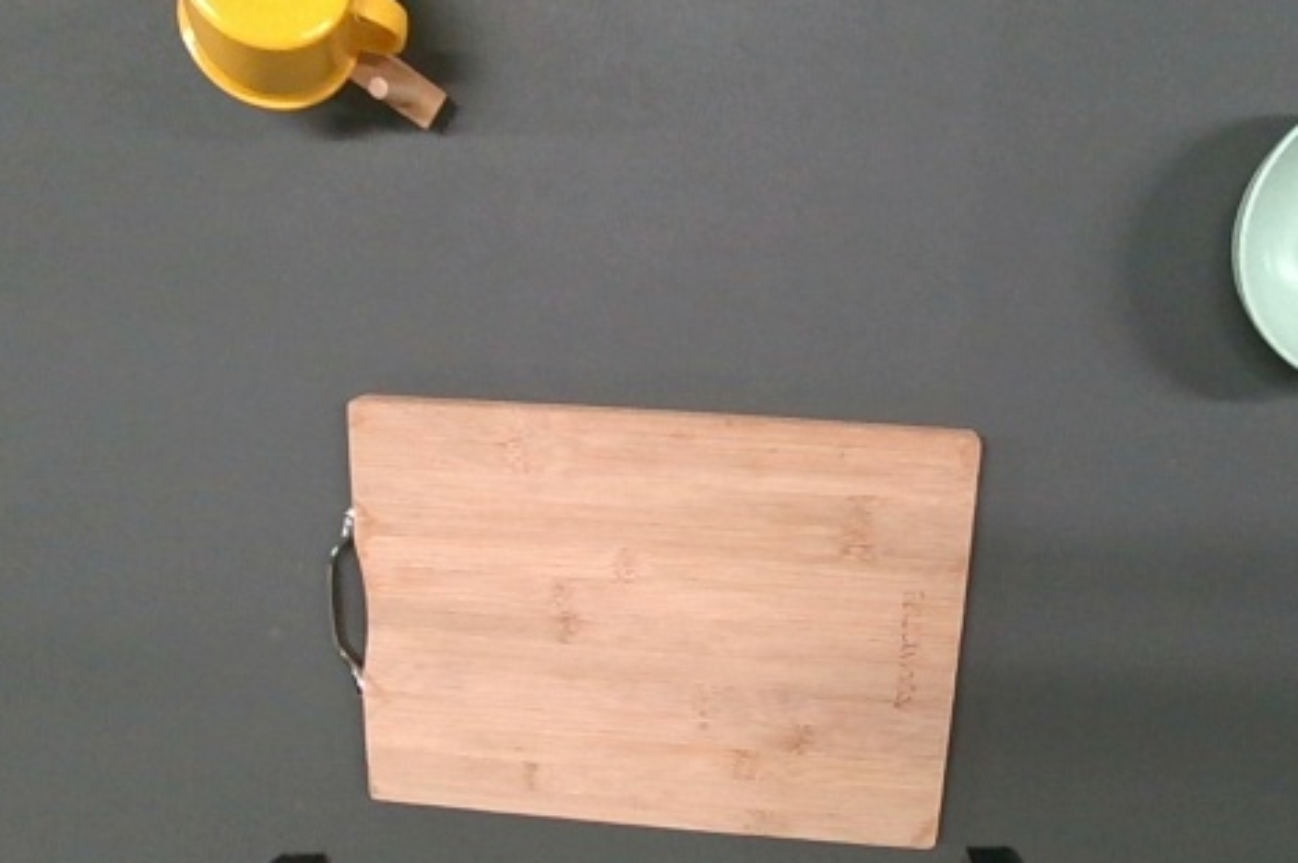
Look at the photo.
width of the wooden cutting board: 32.5 centimetres
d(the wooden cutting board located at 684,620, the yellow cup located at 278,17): 33.8 centimetres
